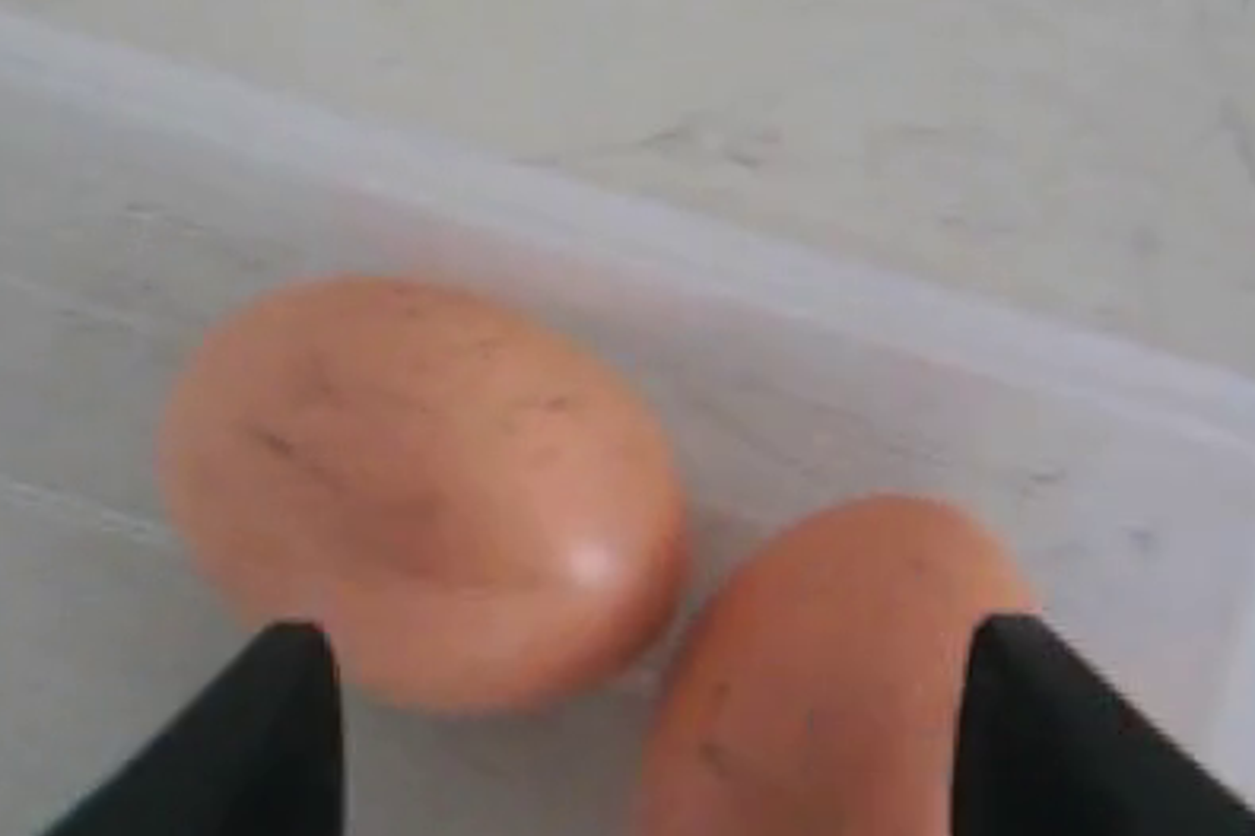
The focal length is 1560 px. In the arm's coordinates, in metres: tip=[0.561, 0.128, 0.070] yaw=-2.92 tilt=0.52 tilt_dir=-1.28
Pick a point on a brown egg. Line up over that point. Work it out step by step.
Brown egg: at (401, 465)
Spot straight below the gripper: (658, 744)
Offset right in the image ≈ -0.026 m
Offset up in the image ≈ 0.026 m
Image right, in the arm's axes = (cos(yaw), sin(yaw)) = (cos(-2.92), sin(-2.92)) = (-0.976, -0.220)
Image up, in the arm's axes = (-sin(yaw), cos(yaw)) = (0.220, -0.976)
Move = offset right × image right + offset up × image up = -0.026 × (-0.976, -0.220) + 0.026 × (0.220, -0.976) = (0.031, -0.020) m
New position = tip + move = (0.561, 0.128) + (0.031, -0.020) = (0.592, 0.108) m
Distance to move = √(0.031² + (-0.020)²) = 0.037 m
Lined up before moving (within 0.02 m)? 0.037 ≥ 0.02, so no
